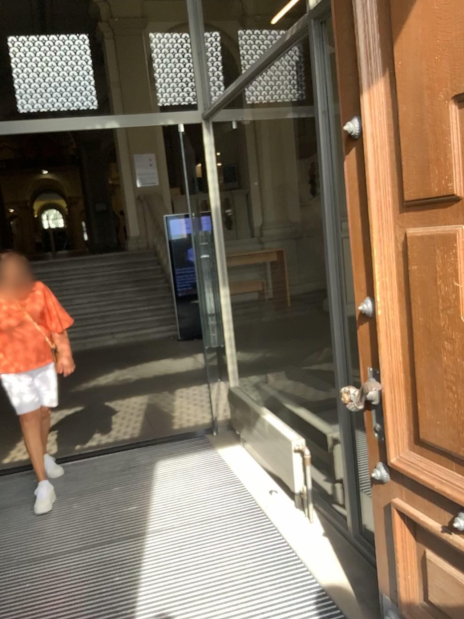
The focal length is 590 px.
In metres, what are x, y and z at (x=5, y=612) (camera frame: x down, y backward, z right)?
(1.29, -2.46, -0.96)

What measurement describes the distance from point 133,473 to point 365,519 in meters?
1.71

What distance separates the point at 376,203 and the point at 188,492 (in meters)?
2.39

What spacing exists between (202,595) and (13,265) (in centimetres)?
213

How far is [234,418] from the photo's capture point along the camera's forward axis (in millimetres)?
4664

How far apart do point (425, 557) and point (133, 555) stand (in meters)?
1.63

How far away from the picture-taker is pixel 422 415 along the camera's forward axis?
1.59 metres

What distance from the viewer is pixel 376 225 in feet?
5.42

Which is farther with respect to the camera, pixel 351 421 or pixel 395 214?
pixel 351 421

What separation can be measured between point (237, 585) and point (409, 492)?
1.15m

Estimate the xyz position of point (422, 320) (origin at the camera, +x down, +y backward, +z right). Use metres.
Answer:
(0.03, -1.52, 0.49)

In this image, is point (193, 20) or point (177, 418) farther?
point (177, 418)

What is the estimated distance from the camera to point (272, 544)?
2.79 metres

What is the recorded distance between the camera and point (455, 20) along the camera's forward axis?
128 cm

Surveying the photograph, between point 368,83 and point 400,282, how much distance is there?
527mm

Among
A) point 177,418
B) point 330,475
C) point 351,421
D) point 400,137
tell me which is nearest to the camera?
point 400,137

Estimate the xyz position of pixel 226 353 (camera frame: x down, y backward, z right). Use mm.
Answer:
(335, -4470, -42)

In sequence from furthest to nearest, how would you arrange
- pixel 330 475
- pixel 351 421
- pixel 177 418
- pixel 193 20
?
1. pixel 177 418
2. pixel 193 20
3. pixel 330 475
4. pixel 351 421

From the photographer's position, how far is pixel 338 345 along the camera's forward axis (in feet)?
7.77

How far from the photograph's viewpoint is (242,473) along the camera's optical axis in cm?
359

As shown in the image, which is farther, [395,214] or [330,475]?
[330,475]

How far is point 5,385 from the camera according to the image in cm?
351

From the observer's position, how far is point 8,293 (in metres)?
3.50
